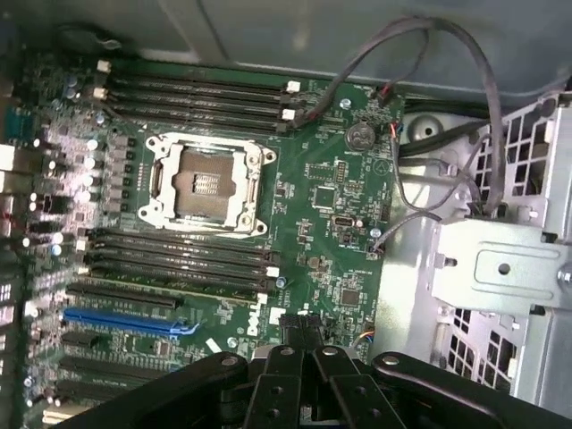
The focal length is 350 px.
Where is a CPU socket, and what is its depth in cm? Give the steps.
Position in the image: (206, 178)
Opposite edges: (150, 178), (259, 191)
Span in pixels = √((259 − 150)² + (191 − 178)²) = 110 px
Physical span ≈ 8.6 cm
Depth = focal length × physical span / span in pixels = 350 × 8.6 / 110 = 27.4 cm
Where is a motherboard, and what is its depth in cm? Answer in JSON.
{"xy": [173, 219], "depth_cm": 27.9}
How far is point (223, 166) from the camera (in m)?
0.274
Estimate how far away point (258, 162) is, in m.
0.270
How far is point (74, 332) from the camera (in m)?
0.287
